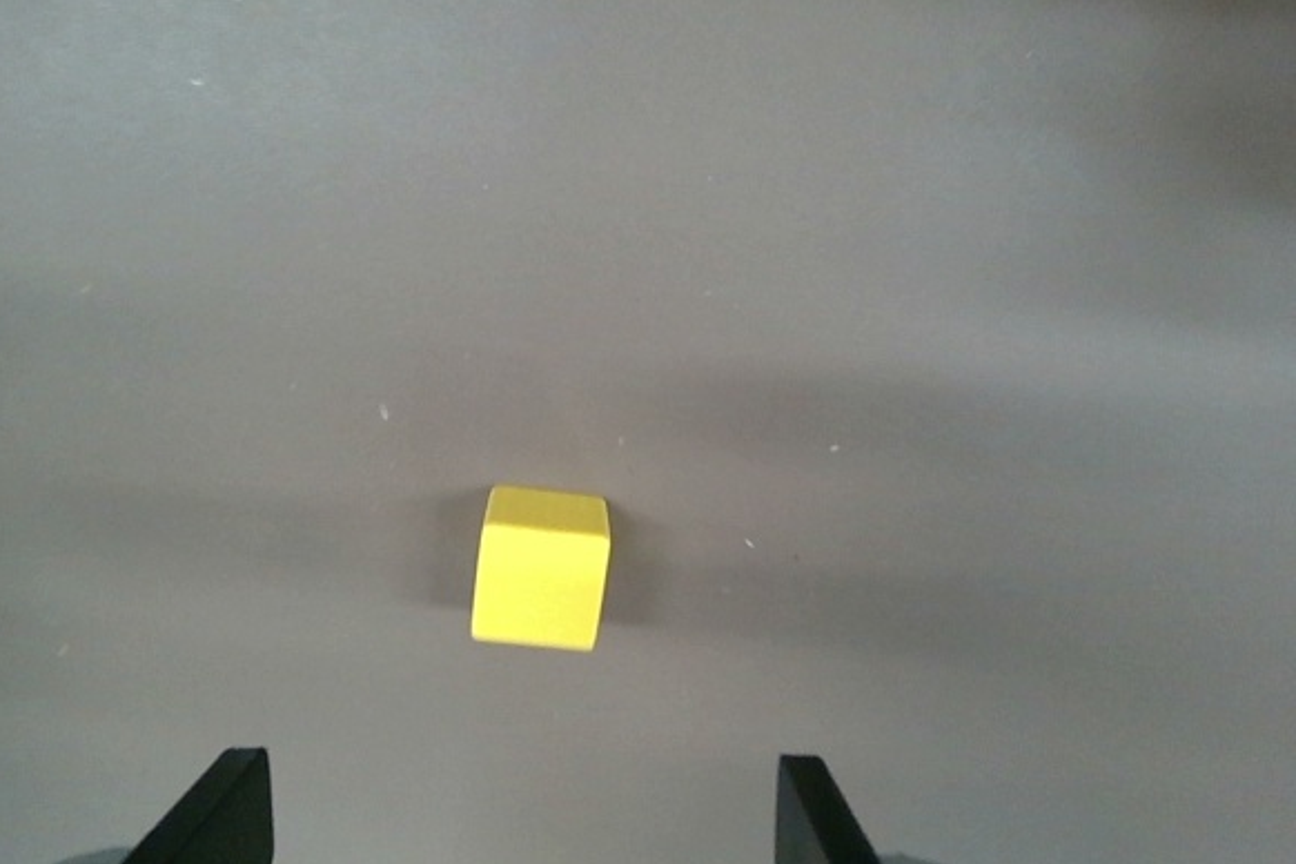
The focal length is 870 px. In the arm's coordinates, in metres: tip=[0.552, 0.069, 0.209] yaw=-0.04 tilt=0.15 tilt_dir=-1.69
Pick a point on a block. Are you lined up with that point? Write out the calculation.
Block: pixel (542, 568)
Going straight down, the gripper lands at: (564, 469)
Gap right in the image: about -0.008 m
Gap up in the image: about -0.027 m
Image right, in the arm's axes = (cos(yaw), sin(yaw)) = (cos(-0.04), sin(-0.04)) = (0.999, -0.040)
Image up, in the arm's axes = (-sin(yaw), cos(yaw)) = (0.040, 0.999)
Move = gap right * image right + gap up * image up = -0.008 * (0.999, -0.040) + (-0.027) * (0.040, 0.999) = (-0.009, -0.027) m
Goal = tip + move = (0.552, 0.069) + (-0.009, -0.027) = (0.543, 0.042) m
Distance to move = sqrt((-0.009)^2 + (-0.027)^2) = 0.028 m
Lined up (within 0.02 m)? 0.028 >= 0.02, so no
